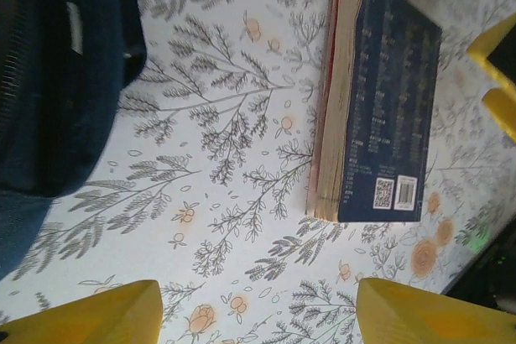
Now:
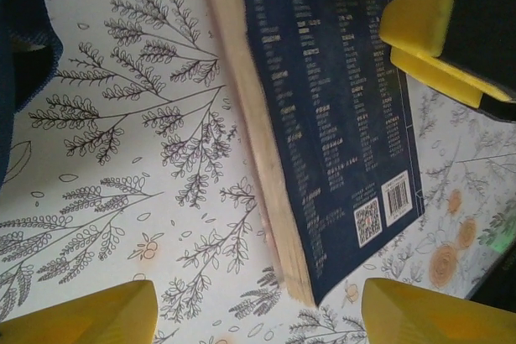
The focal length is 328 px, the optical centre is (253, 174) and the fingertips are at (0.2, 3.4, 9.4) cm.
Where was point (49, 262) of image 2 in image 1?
[116, 215]
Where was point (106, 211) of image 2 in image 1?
[158, 181]
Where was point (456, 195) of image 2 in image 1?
[435, 198]
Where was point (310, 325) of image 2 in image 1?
[309, 294]
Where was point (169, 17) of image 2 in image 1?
[213, 39]
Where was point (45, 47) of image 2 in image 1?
[133, 57]
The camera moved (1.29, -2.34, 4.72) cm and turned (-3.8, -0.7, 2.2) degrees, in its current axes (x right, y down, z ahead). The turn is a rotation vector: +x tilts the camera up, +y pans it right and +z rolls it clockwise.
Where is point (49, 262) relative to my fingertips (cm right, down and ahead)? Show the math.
In image 1: (116, 215)
Lens distortion: small
Without the rotation = (116, 215) rotated by (3.8, 0.7, -2.2) degrees = (123, 198)
Shift in x = 123 - 49 = 74 px
Pixels from centre = 123 - 253 = -130 px
Depth = (focal length * move right - pixels from centre * move ahead) / shift = (328 * 1.29 - (-130) * 4.72) / 74 = (423.12 - (-613.6)) / 74 = 1036.72 / 74 = 14.0 cm
Right of the camera = (x - centre x) * depth / focal length = (49 - 253) * 14.0 / 328 = -8.7 cm
Down from the camera = (y - centre y) * depth / focal length = (262 - 174) * 14.0 / 328 = 3.8 cm
Offset = (right, down, depth) - fingertips = (-8.7, 3.8, 14.0) - (0.2, 3.4, 9.4) = (-8.9, 0.4, 4.6) cm
If I closed now, would that point be between the fingertips? no
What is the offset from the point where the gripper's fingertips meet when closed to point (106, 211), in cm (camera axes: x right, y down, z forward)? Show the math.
In image 1: (158, 181)
Lens distortion: small
Without the rotation = (158, 181) rotated by (3.8, 0.7, -2.2) degrees = (162, 163)
Shift in x = 162 - 106 = 56 px
Pixels from centre = 162 - 253 = -91 px
Depth = (focal length * move right - pixels from centre * move ahead) / shift = (328 * 1.29 - (-91) * 4.72) / 56 = (423.12 - (-429.52)) / 56 = 852.64 / 56 = 15.2 cm
Right of the camera = (x - centre x) * depth / focal length = (106 - 253) * 15.2 / 328 = -6.8 cm
Down from the camera = (y - centre y) * depth / focal length = (211 - 174) * 15.2 / 328 = 1.7 cm
Offset = (right, down, depth) - fingertips = (-6.8, 1.7, 15.2) - (0.2, 3.4, 9.4) = (-7.0, -1.7, 5.8) cm
If I closed now, would that point be between the fingertips? no
